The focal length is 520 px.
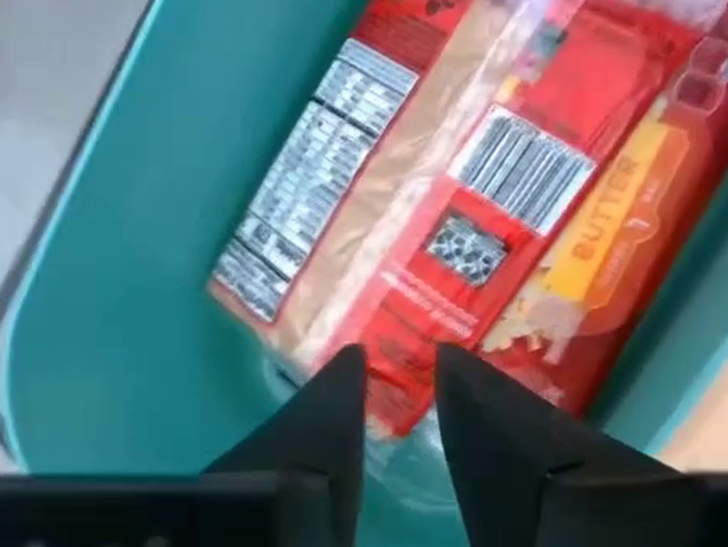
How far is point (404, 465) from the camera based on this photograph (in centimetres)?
22.6

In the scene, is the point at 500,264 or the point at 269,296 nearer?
the point at 500,264

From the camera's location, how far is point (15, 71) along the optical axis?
5.456 ft

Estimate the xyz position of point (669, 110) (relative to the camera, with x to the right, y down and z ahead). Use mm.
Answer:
(92, -49, 157)

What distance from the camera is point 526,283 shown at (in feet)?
0.56

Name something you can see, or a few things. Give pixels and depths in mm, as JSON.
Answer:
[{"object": "popcorn bag", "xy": [515, 197], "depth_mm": 170}]

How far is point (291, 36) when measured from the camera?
19.8 cm

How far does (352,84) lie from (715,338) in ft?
0.47

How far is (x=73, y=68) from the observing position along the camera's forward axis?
157.2 cm

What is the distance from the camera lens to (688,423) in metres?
0.20

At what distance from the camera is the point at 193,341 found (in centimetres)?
22.8

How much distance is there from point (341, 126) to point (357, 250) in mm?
46

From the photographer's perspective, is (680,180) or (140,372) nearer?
(680,180)

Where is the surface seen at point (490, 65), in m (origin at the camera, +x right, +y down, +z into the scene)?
(0.042, -0.069, 0.174)

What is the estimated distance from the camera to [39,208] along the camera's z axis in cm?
156.6

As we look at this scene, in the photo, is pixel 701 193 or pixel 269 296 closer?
pixel 701 193

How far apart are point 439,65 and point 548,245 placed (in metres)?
0.07

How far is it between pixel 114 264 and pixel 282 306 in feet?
0.20
